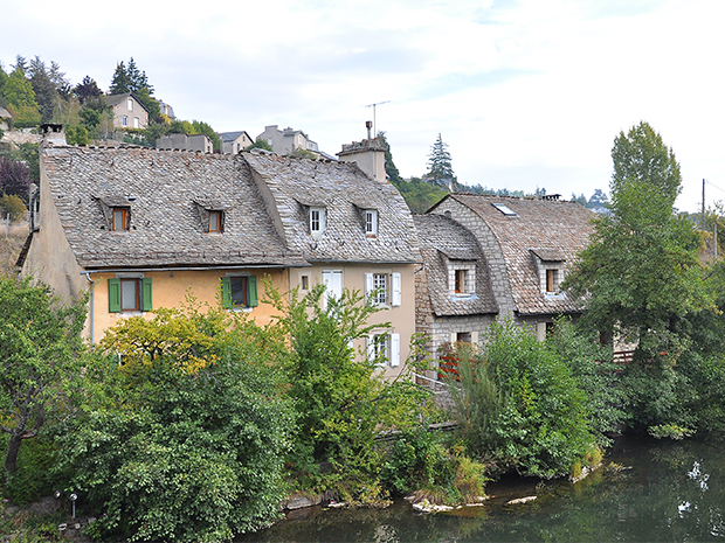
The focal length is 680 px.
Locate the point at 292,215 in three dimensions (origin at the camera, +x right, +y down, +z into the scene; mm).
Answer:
(-2585, -2087, 25283)

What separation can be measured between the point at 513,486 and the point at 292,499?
23.6ft

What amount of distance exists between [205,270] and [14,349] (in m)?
6.98

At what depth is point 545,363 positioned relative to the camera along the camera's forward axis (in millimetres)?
22148

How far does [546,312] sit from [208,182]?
15.7 m

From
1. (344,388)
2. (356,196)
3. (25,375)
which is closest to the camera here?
(25,375)

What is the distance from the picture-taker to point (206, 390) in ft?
55.9

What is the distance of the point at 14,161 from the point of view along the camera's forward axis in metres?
61.5

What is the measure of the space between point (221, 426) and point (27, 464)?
17.1 ft

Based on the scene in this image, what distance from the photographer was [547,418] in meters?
21.7

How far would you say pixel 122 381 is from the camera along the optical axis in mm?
16854

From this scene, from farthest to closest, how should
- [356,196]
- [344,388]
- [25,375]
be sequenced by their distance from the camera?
[356,196]
[344,388]
[25,375]

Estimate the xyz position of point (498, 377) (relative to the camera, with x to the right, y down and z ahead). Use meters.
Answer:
(4.46, 3.48, 22.17)

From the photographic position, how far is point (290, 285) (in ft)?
79.5

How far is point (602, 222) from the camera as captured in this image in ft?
90.5

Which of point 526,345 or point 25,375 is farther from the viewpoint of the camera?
point 526,345

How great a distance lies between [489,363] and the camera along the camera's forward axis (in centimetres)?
2258

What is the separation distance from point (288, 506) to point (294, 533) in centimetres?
158

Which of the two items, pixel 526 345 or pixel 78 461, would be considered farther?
pixel 526 345

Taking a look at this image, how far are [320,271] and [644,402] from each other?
44.6ft

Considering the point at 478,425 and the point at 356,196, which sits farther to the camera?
the point at 356,196

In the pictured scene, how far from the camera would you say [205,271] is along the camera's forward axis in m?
22.3

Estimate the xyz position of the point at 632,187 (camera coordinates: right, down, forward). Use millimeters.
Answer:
(10797, -3373, 27074)
